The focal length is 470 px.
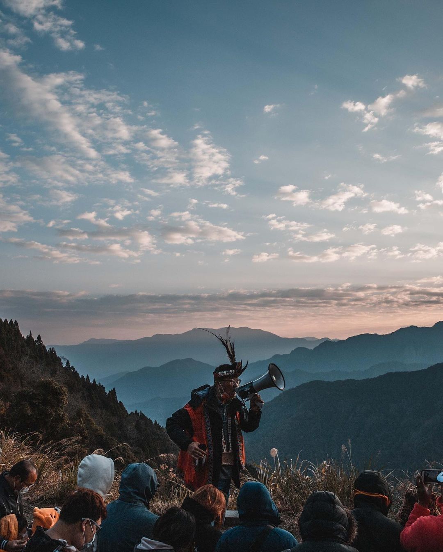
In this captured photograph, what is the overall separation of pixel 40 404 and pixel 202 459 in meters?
12.2

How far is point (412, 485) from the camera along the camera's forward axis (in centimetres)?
485

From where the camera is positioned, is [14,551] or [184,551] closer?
[184,551]

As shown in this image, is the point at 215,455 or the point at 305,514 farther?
the point at 215,455

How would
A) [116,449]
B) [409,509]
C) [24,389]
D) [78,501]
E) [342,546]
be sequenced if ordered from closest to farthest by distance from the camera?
1. [342,546]
2. [78,501]
3. [409,509]
4. [24,389]
5. [116,449]

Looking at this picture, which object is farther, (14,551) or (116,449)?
(116,449)

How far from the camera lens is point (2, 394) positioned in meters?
20.3

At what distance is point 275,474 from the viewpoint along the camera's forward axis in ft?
21.7

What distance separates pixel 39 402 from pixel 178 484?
10.0 m

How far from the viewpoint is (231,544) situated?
2.79 meters

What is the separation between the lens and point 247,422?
4.83 m

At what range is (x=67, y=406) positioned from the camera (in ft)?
90.4

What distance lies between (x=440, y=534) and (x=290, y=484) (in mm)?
3598

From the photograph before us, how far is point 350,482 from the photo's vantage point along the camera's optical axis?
591 cm

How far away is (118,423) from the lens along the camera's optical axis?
35.9 m

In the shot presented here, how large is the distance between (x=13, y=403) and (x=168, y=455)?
9.33 metres

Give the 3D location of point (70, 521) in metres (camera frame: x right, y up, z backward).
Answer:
(-0.92, -1.50, -2.89)

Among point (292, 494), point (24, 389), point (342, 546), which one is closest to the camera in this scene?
point (342, 546)

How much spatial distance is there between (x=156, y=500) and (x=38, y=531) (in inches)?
152

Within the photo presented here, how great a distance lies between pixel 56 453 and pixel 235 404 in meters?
5.53

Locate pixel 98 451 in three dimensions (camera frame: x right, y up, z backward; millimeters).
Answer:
(-2135, -3048, -8250)

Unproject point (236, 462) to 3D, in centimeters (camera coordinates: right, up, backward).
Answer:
(14, -184, -468)

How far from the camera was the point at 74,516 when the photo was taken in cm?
290
